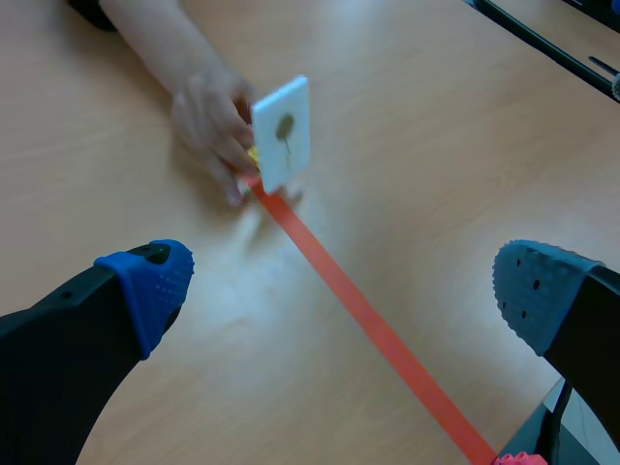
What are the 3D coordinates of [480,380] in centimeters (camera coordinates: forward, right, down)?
(29.1, 12.8, 10.8)

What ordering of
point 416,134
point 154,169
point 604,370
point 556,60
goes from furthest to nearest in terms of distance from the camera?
1. point 556,60
2. point 416,134
3. point 154,169
4. point 604,370

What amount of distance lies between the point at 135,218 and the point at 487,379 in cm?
30.8

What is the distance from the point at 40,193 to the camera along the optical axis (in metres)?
0.308

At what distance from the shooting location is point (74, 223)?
0.982 ft

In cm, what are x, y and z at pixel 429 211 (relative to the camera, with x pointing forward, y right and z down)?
(37.2, 11.4, -2.7)

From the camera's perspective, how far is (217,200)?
0.336 m

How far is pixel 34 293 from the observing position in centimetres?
26.6

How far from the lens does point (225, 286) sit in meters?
0.295

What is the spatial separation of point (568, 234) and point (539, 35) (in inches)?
16.37

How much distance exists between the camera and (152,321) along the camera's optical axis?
95mm

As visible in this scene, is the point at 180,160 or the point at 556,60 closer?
the point at 180,160

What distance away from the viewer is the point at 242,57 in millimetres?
447

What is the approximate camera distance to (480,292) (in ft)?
1.094

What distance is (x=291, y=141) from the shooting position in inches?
12.28

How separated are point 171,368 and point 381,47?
0.468 metres

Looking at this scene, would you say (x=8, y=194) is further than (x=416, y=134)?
No

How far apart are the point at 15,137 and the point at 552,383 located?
0.498 metres

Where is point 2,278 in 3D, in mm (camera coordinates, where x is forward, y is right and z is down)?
(268, -221, 28)

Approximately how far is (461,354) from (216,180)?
0.817ft

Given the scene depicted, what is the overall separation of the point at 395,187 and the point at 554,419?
234mm

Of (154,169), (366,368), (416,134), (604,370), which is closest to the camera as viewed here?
(604,370)

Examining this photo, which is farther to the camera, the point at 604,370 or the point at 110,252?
the point at 110,252
